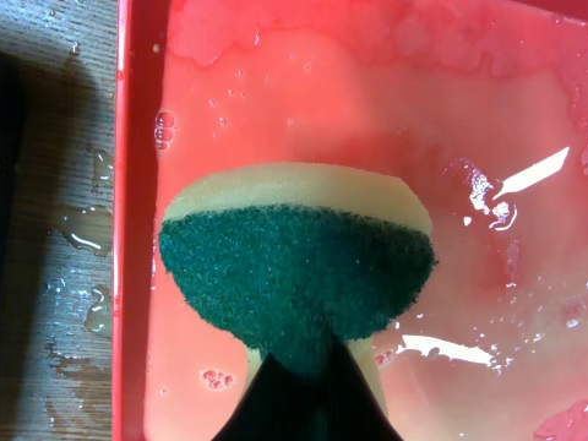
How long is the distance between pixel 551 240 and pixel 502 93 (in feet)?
0.29

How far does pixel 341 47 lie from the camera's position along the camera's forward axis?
157 mm

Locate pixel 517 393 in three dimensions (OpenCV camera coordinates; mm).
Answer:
(146, 113, 250)

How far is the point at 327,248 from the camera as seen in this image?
0.08m

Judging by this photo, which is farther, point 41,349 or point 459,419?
point 459,419

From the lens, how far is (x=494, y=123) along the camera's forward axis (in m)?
0.18

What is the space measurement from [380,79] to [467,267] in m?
0.11

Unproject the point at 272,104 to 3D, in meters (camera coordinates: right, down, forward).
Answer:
(-0.008, -0.047, 0.162)

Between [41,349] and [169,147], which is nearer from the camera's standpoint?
[169,147]

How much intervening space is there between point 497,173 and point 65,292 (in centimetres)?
21.1

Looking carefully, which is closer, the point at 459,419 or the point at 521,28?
the point at 521,28

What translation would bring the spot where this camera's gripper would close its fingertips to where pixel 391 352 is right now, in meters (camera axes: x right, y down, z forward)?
(0.052, 0.040, 0.127)

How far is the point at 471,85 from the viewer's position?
0.17 m

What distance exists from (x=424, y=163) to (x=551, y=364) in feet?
0.56

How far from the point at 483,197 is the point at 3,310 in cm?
23.2

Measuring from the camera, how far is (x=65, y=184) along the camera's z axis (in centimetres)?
16.8

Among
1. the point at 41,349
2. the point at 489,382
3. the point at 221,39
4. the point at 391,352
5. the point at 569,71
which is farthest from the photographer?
the point at 489,382

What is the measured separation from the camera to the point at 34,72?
5.94 inches

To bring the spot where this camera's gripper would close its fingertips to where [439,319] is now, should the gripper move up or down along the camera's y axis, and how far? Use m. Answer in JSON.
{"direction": "down", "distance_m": 0.021}

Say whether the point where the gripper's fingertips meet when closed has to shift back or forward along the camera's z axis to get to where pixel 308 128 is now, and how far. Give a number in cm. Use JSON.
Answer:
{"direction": "forward", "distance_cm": 7.3}

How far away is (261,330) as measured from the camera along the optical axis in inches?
3.35

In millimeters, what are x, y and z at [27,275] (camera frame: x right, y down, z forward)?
(-118, 24, 181)

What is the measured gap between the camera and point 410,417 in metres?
0.24

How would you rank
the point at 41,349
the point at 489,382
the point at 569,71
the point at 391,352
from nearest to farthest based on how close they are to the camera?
1. the point at 569,71
2. the point at 41,349
3. the point at 391,352
4. the point at 489,382

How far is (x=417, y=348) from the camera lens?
0.22 meters

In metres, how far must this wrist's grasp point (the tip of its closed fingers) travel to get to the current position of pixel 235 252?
0.03

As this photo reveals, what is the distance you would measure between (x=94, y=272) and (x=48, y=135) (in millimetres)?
63
